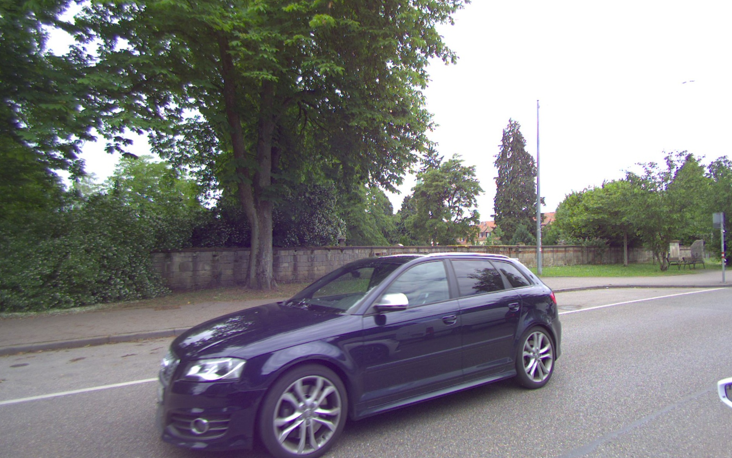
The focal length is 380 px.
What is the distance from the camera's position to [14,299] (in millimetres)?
8446

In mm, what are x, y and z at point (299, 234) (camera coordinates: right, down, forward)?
(-2799, 230, 15974)

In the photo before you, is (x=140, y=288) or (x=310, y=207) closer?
(x=140, y=288)

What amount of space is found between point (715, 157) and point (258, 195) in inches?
1206

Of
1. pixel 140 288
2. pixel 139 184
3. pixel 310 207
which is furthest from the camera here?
pixel 139 184

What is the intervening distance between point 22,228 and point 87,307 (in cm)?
289

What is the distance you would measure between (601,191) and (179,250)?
30.7m

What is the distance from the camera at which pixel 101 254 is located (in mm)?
9873

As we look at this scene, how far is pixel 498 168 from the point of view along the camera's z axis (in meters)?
56.1

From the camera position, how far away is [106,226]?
449 inches

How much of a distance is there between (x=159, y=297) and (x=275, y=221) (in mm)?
6434

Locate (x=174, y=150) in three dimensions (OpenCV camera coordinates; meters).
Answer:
(-7.71, -3.02, 15.36)

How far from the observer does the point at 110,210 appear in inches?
470

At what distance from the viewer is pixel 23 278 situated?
338 inches

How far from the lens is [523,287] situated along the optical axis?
4.05 meters

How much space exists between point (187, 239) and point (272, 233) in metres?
3.14

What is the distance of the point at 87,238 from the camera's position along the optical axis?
32.3ft

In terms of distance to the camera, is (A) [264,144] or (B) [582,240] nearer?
(A) [264,144]

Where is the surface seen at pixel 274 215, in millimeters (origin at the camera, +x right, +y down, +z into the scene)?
(-3504, -479, 14500)

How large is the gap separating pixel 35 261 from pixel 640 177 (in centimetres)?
2634

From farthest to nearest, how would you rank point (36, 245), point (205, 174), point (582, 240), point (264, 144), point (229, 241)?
1. point (582, 240)
2. point (205, 174)
3. point (229, 241)
4. point (264, 144)
5. point (36, 245)

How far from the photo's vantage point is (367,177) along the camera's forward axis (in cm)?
1542

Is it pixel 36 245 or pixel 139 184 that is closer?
pixel 36 245
